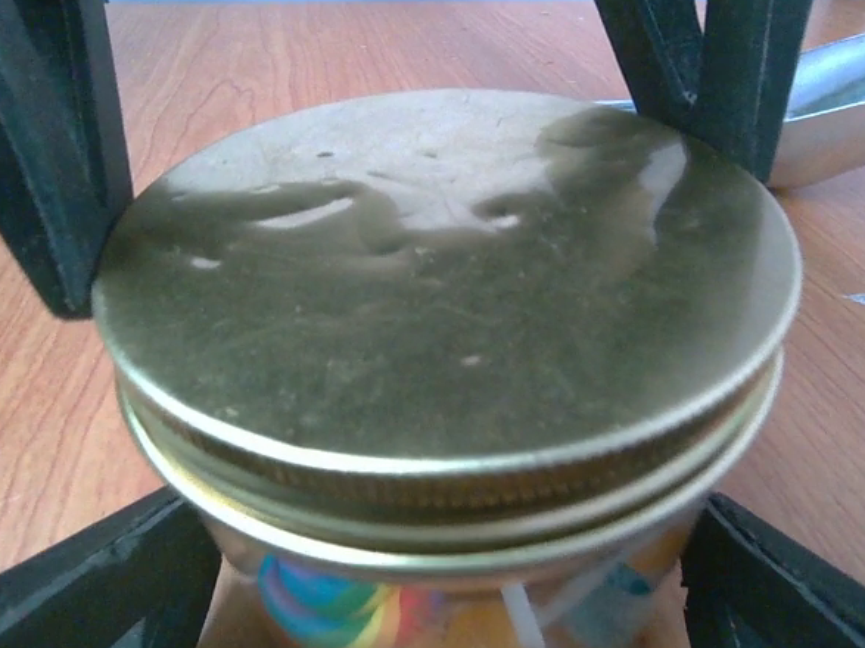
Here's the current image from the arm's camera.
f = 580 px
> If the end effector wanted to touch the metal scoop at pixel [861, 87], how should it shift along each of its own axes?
right: 149mm / up: 56mm / forward: 159mm
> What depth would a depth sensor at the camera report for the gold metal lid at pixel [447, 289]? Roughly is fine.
56mm
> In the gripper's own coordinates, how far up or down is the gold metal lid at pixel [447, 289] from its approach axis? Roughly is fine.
up: 50mm
